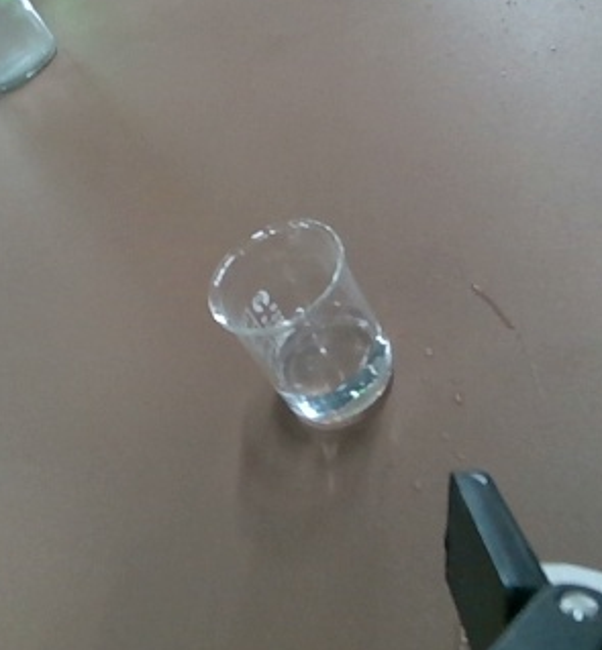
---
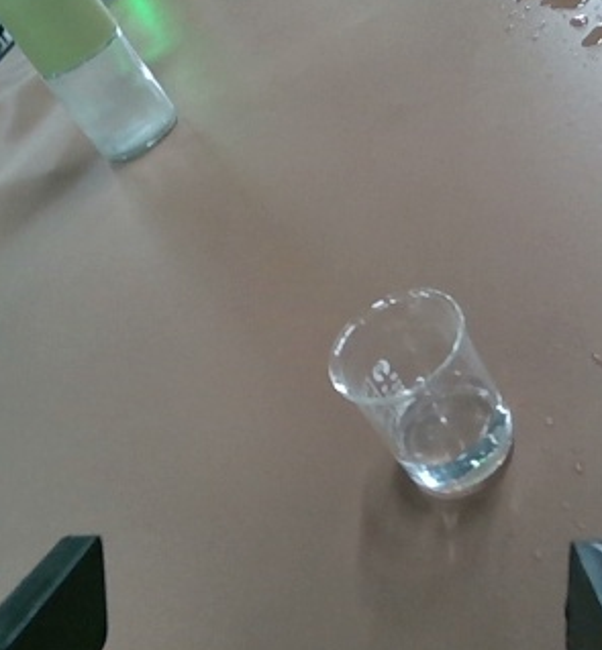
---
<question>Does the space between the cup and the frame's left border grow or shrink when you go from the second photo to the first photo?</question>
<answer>shrink</answer>
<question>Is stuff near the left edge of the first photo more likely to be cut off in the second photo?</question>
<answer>no</answer>
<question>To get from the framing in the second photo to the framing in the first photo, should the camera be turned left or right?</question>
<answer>right</answer>
